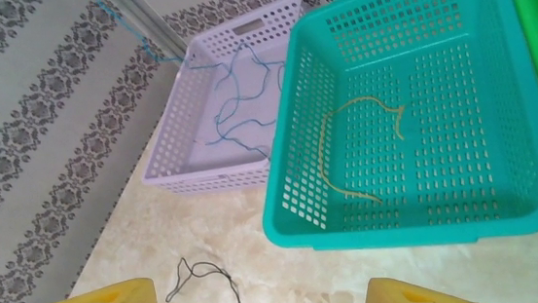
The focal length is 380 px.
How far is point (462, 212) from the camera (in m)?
0.398
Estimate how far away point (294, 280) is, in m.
0.472
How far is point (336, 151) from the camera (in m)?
0.523
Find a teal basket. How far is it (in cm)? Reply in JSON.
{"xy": [428, 41], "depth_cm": 53.0}
